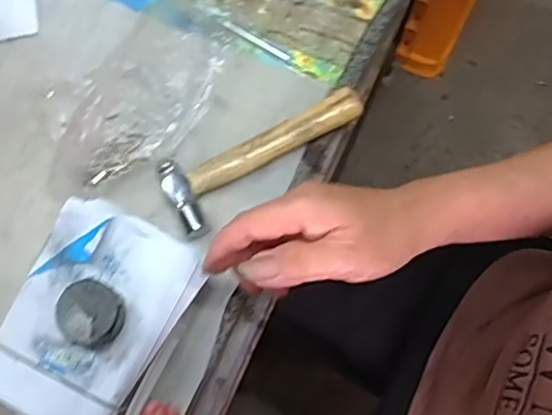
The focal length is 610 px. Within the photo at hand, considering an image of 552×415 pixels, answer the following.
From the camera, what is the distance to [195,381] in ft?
1.334

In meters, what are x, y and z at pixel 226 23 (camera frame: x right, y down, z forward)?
(-0.039, -0.146, 0.486)

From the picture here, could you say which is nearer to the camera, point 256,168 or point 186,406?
point 186,406

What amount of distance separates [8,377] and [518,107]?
3.004 ft

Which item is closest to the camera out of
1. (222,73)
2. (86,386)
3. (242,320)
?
(86,386)

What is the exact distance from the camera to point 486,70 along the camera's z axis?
41.33 inches

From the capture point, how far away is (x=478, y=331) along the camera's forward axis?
0.434 metres

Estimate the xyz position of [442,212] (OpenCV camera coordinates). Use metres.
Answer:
(0.090, 0.003, 0.335)

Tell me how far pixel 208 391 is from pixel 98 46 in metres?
0.276

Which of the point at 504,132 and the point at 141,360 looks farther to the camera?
the point at 504,132

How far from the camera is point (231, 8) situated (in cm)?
49.6

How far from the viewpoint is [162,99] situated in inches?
18.59

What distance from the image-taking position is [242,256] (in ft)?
1.151

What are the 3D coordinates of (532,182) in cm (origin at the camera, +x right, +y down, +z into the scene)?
(14.5, -1.4, 35.2)

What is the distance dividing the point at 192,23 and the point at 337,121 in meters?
0.144

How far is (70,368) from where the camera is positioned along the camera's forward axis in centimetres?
37.3

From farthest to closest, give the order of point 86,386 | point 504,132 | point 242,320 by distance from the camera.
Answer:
point 504,132
point 242,320
point 86,386

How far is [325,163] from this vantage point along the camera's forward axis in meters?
0.463

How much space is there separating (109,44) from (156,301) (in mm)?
216

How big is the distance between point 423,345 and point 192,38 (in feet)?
1.084

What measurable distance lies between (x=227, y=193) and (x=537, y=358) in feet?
0.742

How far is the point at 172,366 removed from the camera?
1.365 feet

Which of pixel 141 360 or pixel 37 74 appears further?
pixel 37 74
